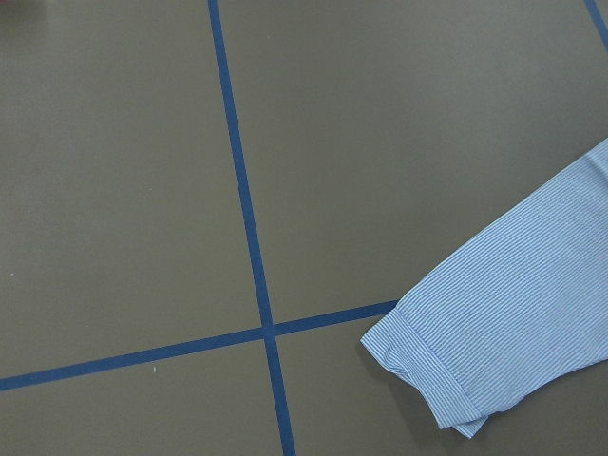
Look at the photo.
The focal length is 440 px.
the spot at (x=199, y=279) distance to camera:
39.8 cm.
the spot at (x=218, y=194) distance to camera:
41.9 cm.
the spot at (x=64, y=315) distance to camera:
39.0 cm.
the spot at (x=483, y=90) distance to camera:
44.6 cm.
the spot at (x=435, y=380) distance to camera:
36.5 cm.
